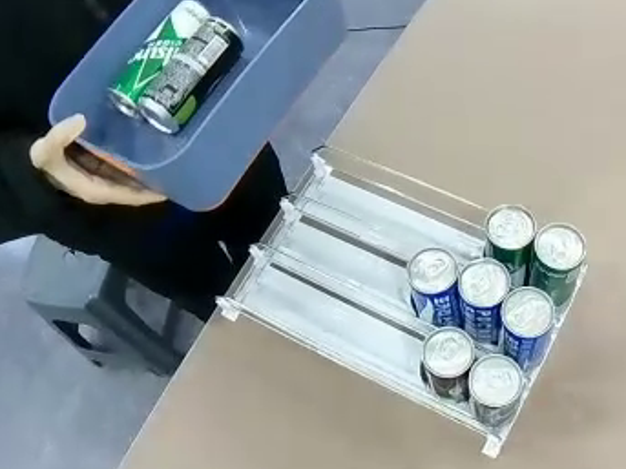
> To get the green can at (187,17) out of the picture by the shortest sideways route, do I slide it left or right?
left
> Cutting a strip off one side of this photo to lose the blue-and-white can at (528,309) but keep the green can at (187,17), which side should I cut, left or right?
right
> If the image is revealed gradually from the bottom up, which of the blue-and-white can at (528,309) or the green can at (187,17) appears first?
the blue-and-white can
